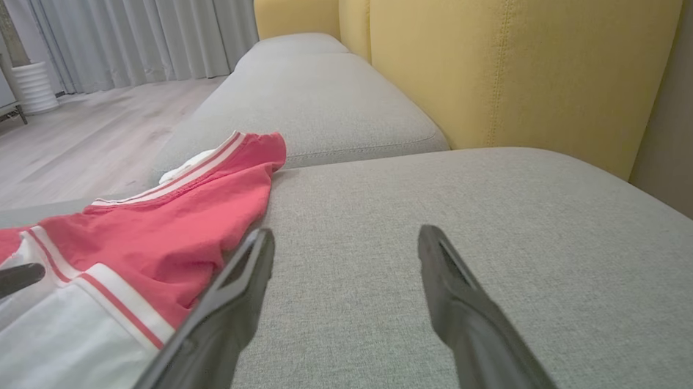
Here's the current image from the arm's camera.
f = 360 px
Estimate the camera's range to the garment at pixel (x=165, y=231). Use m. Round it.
approx. 0.28 metres

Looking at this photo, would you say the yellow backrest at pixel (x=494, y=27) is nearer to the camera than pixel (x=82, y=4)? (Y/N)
Y

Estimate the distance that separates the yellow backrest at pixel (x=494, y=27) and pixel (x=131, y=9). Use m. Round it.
approx. 3.70 metres

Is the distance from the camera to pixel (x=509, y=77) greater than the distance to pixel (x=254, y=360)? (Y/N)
Y

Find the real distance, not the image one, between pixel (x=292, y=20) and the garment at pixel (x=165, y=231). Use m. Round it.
approx. 2.67 metres

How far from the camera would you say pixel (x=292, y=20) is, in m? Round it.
approx. 2.61 metres

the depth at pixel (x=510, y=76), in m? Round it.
approx. 0.57 metres

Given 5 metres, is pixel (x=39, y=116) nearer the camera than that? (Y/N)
Y

